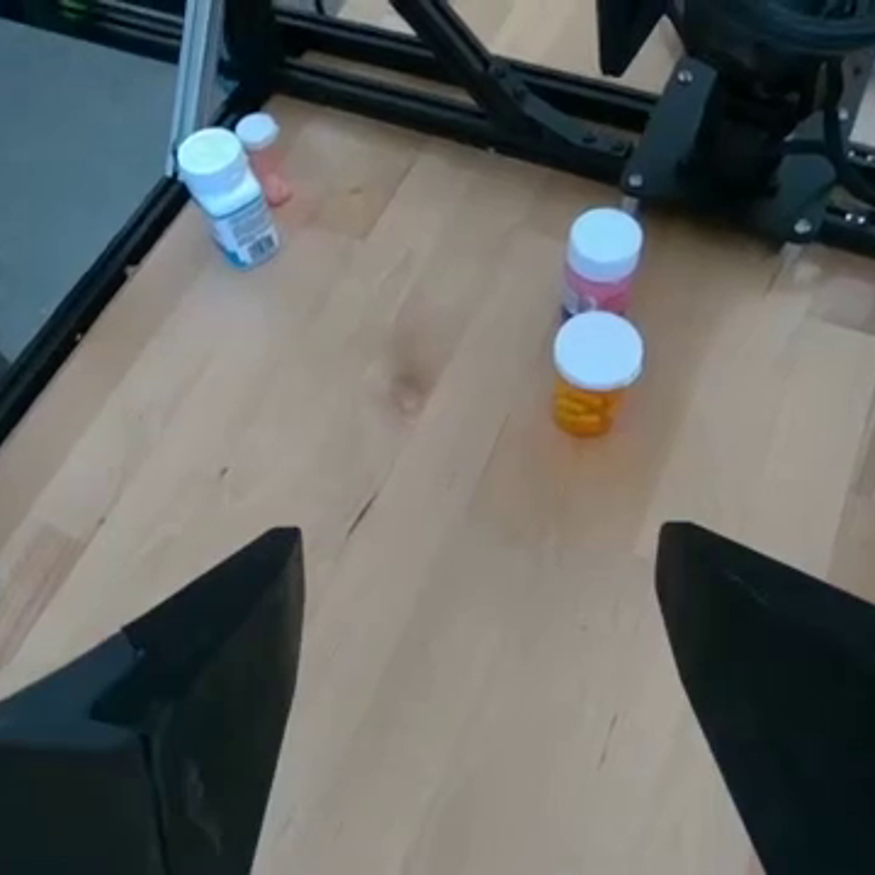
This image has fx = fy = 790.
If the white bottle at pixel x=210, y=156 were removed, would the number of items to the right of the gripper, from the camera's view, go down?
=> no
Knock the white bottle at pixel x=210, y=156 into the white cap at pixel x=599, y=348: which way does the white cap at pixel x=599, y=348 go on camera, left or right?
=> right
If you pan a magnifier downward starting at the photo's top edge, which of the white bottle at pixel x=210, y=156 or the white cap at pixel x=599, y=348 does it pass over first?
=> the white bottle
